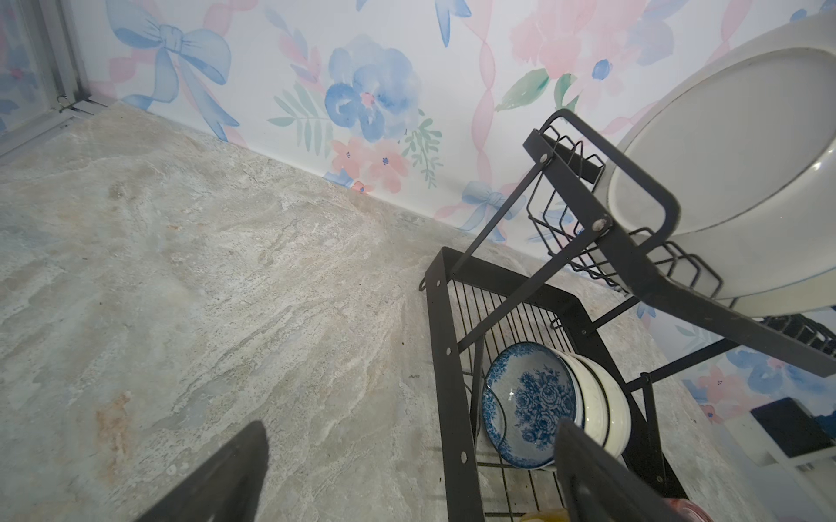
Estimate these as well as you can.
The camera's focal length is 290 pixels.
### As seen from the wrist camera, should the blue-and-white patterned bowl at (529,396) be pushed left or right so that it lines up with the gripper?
left

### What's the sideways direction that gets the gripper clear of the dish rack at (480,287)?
left

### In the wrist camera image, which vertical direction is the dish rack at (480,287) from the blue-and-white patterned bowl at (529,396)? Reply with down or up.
up

